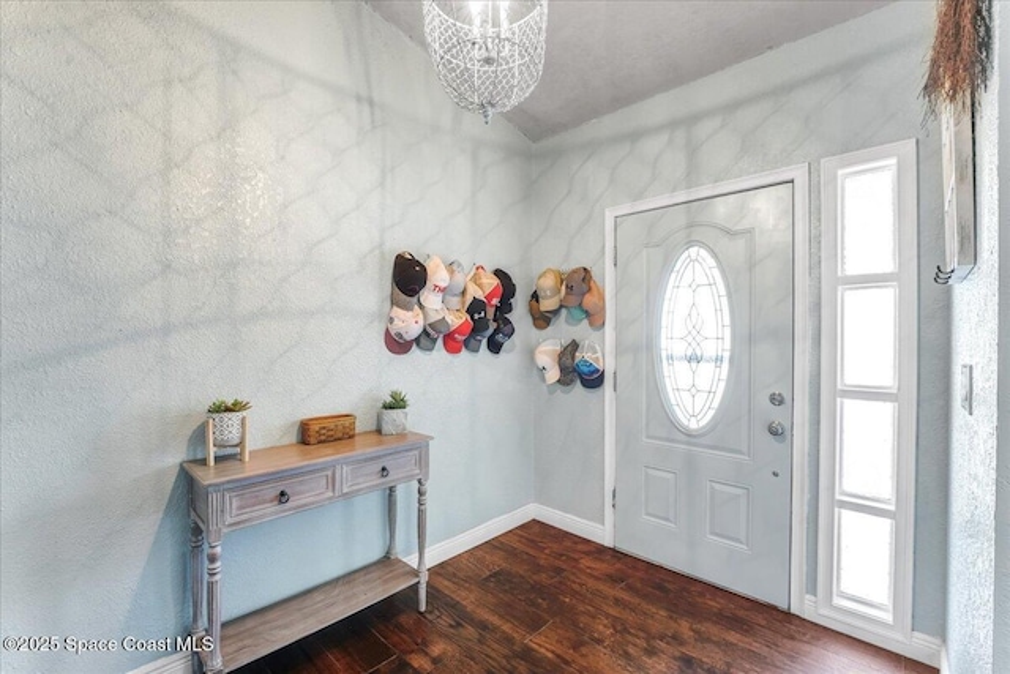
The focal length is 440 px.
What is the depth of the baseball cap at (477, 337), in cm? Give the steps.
Endpoints: (487, 317), (471, 352)
True size ≈ 23.9 cm
Apparent size = sqrt((487 - 471)^2 + (352 - 317)^2) = 38 px
Depth = focal length * true size / apparent size = 440 * 23.9 / 38 = 276.7 cm
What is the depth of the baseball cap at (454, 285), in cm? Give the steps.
Endpoints: (458, 260), (452, 310)
True size ≈ 28.5 cm
Apparent size = sqrt((458 - 452)^2 + (310 - 260)^2) = 50 px
Depth = focal length * true size / apparent size = 440 * 28.5 / 50 = 250.8 cm
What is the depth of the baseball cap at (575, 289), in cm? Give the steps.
Endpoints: (577, 266), (577, 305)
True size ≈ 24.8 cm
Apparent size = 305 - 266 = 39 px
Depth = focal length * true size / apparent size = 440 * 24.8 / 39 = 279.8 cm
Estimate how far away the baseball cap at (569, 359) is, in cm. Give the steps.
Endpoints: (571, 339), (567, 386)
True size ≈ 31.1 cm
Apparent size = sqrt((571 - 567)^2 + (386 - 339)^2) = 47 px
Depth = focal length * true size / apparent size = 440 * 31.1 / 47 = 291.1 cm
